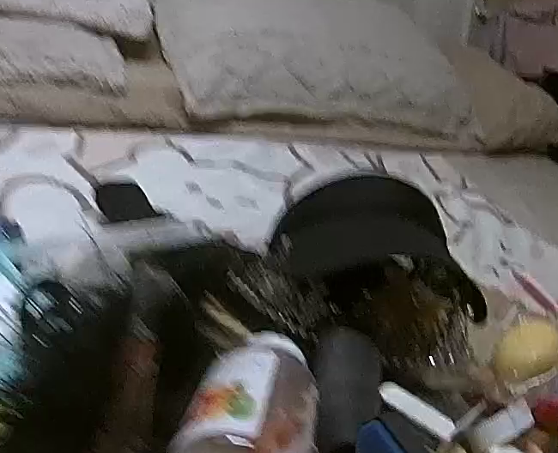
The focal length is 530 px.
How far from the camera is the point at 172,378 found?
29.9 centimetres

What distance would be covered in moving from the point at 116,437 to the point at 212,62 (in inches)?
31.63

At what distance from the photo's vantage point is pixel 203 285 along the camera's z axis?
0.314 m

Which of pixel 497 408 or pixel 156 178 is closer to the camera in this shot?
pixel 497 408

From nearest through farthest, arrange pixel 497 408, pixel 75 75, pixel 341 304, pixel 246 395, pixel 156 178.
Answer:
pixel 246 395
pixel 497 408
pixel 341 304
pixel 156 178
pixel 75 75

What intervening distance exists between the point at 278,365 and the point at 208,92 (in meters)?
0.706

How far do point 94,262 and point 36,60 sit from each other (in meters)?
0.630

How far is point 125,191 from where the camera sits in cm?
48.8

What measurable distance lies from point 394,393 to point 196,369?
0.427ft

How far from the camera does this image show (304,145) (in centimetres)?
89.9

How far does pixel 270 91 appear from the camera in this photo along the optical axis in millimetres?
940

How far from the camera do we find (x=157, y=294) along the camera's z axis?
0.266 meters

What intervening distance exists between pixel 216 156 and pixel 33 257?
43.0 cm

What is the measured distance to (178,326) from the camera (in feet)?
0.930

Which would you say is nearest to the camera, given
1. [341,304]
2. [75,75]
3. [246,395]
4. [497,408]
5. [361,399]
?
[246,395]

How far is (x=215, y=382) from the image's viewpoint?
263 mm

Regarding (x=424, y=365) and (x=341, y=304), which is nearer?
(x=424, y=365)

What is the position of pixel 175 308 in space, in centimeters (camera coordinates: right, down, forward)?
(-5.6, 4.5, 28.1)

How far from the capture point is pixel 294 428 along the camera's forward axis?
0.238 meters

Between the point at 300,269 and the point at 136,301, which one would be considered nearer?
the point at 136,301

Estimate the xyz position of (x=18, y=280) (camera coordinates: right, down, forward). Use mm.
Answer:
(-174, 35, 323)

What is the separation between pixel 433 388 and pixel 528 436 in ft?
0.279

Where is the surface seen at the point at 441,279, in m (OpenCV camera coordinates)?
(0.120, 0.035, 0.371)
